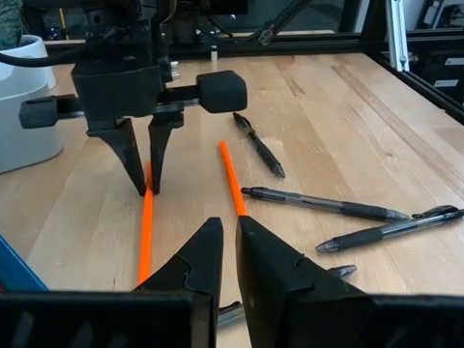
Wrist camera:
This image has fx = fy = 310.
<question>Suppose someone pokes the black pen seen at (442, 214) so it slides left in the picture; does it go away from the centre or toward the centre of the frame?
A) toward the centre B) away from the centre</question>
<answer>A</answer>
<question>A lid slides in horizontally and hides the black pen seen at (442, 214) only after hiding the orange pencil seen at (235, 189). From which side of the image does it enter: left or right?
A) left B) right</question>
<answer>A</answer>
